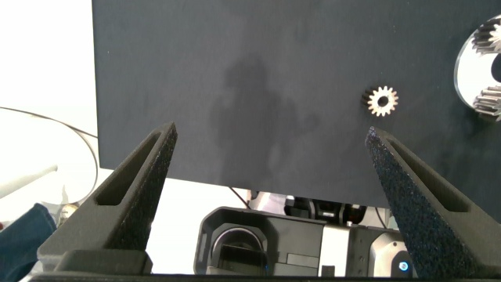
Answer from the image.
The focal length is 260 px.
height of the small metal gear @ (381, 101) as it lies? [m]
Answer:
0.025 meters
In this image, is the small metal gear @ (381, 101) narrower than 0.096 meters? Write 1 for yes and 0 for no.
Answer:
1
